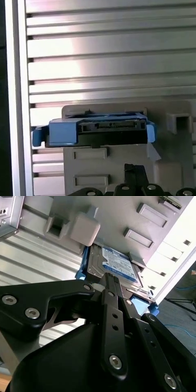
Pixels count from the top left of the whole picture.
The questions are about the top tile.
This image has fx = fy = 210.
I need to know if point x=171, y=164 is closer than 0.5 metres to the camera. Reply YES or NO.
YES.
How far is the disk located at x=106, y=126 from where the picture was taken? Report lengths in meters. Digits only.
0.203
Point x=81, y=95 is how far from the camera? Report lengths in meters. Digits only.
0.362
Compared to point x=23, y=94, how much farther from the lens is point x=7, y=119? Report lengths in meters. Digits only.
0.855
